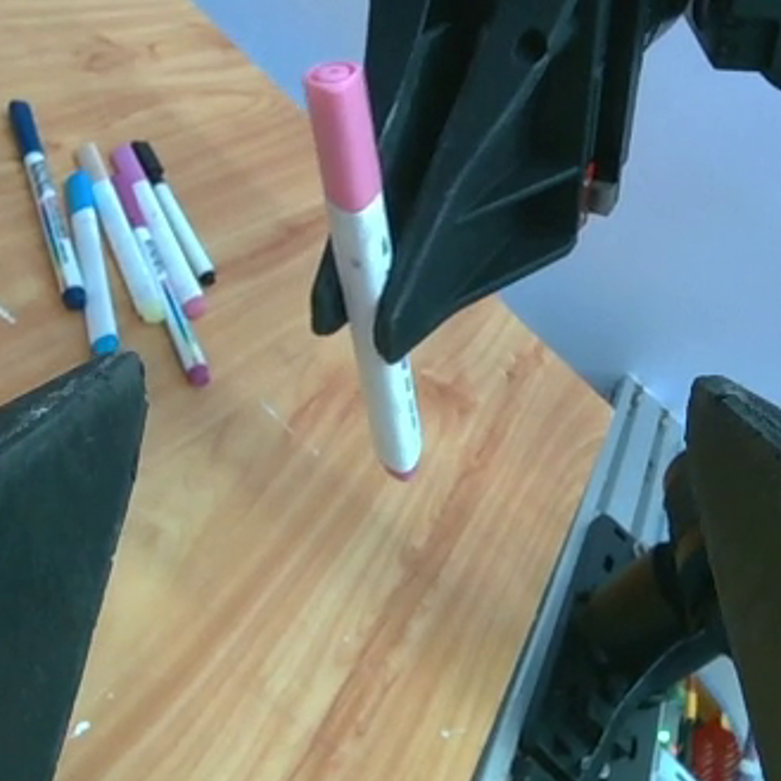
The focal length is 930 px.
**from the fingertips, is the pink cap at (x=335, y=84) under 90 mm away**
yes

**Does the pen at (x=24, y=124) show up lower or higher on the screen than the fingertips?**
In the 2D image, the pen at (x=24, y=124) appears higher than the fingertips.

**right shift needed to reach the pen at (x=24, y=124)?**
no

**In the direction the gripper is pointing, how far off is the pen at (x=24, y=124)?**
About 0.290 m along the axis.

